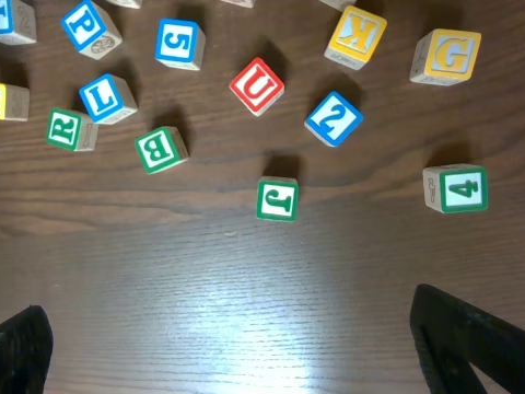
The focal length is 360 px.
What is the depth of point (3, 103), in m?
0.298
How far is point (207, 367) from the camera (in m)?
0.336
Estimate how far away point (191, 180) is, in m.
0.311
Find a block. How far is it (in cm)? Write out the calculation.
Location: (446, 49)
Edge pixels: (442, 84), (449, 30)
Size in pixels = √((449 − 442)² + (84 − 30)²) = 54 px
Physical size ≈ 3.5 cm
Depth = focal length × physical size / size in pixels = 360 × 3.5 / 54 = 23.3 cm
